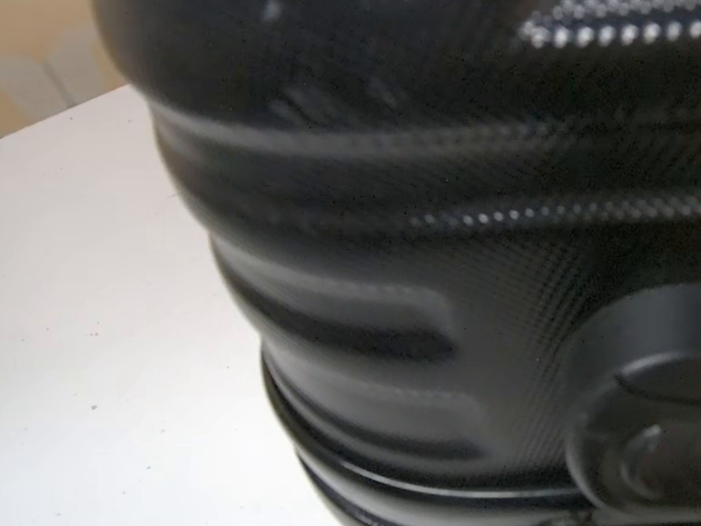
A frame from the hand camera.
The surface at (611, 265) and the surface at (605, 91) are 19 millimetres apart.
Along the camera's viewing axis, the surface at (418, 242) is 74 millimetres out.
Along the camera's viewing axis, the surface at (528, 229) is 67 millimetres out.
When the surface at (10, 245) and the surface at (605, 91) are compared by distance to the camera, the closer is the surface at (605, 91).
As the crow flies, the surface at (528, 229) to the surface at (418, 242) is 14 millimetres.
